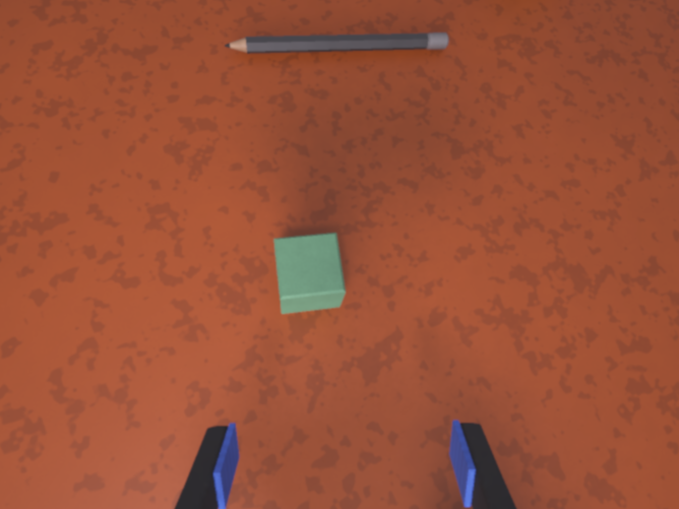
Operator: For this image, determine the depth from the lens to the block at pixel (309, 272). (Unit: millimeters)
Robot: Roughly 166 mm.
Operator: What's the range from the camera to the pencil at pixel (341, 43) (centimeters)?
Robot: About 23 cm.
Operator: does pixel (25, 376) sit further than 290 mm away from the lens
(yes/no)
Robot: no
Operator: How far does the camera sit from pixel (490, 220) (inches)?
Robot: Its depth is about 8 in.
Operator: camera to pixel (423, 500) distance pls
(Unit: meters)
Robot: Its depth is about 0.16 m.
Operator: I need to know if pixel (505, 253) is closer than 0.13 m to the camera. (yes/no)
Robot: no
